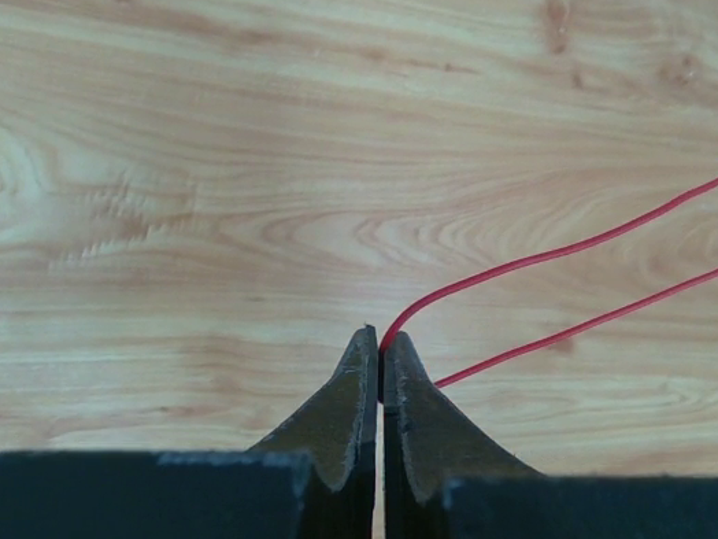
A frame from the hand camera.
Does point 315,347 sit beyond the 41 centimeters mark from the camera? No
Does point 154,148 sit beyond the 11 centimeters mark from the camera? Yes
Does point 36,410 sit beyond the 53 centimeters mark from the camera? No
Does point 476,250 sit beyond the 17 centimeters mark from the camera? Yes
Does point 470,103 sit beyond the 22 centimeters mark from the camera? Yes
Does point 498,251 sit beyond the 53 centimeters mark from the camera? No
